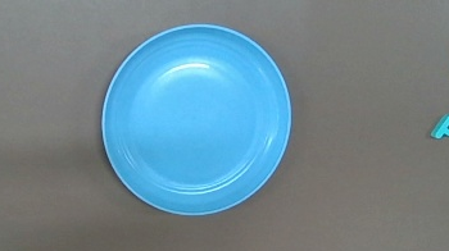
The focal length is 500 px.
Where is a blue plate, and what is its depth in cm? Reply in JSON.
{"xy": [196, 118], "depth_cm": 52.9}
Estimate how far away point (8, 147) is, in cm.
51.2
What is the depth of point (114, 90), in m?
0.495
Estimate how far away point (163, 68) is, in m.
0.510
